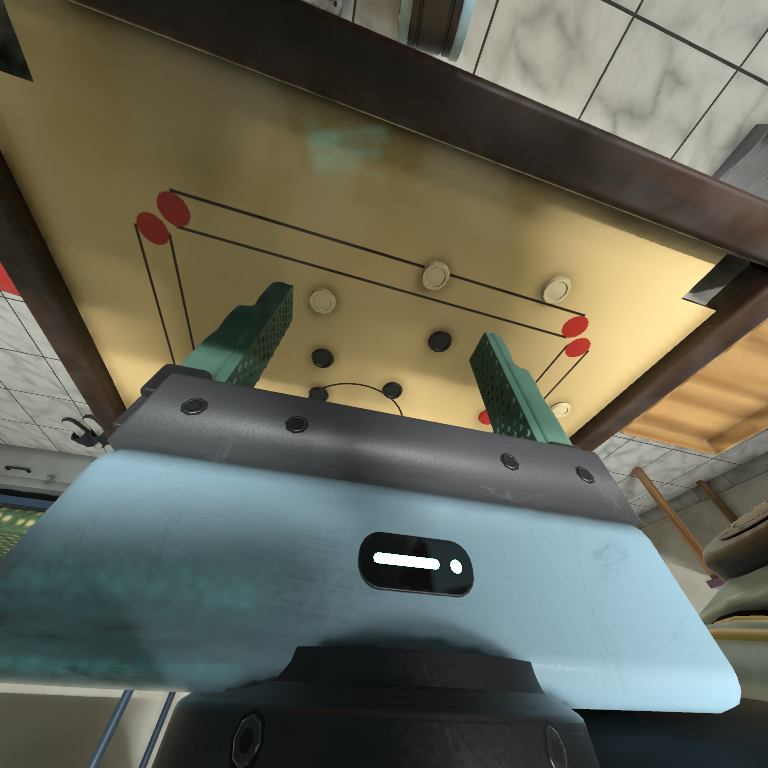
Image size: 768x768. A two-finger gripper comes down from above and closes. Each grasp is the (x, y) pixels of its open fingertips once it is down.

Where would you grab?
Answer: [[316, 342], [329, 369]]

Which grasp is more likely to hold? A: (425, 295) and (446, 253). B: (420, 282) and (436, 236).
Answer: A

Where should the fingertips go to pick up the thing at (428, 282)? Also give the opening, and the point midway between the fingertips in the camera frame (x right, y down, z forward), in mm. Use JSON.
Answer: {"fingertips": [[430, 251], [436, 294]], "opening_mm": 48, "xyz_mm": [54, -120, 304]}

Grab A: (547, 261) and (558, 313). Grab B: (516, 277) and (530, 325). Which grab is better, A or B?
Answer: A

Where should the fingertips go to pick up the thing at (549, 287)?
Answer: [[527, 297], [581, 278]]

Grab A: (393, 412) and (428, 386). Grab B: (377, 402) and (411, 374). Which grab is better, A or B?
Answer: B

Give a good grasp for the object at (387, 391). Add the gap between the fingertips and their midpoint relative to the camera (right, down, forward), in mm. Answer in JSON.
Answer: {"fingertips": [[378, 394], [406, 382]], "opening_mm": 50, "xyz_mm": [13, 7, 416]}

